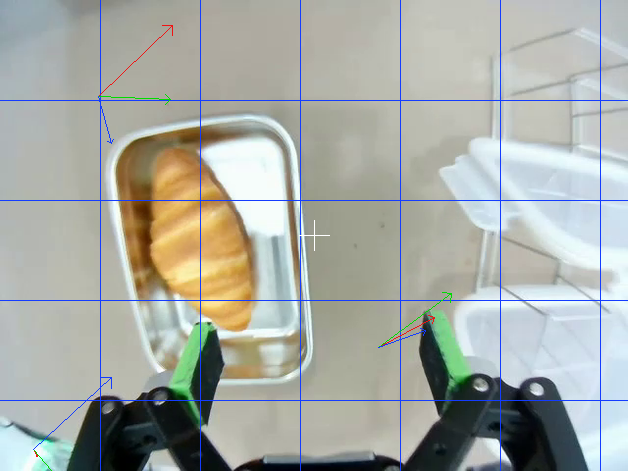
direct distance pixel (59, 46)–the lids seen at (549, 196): 18.4 inches
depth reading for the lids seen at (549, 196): 10.5 inches
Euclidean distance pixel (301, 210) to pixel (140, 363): 8.6 inches
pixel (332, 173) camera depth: 10.5 inches
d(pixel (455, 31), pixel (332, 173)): 6.2 inches
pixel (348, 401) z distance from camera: 12.6 inches
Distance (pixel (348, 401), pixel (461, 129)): 10.4 inches
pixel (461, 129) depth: 10.1 inches
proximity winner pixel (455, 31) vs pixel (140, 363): pixel (455, 31)
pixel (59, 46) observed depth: 9.1 inches
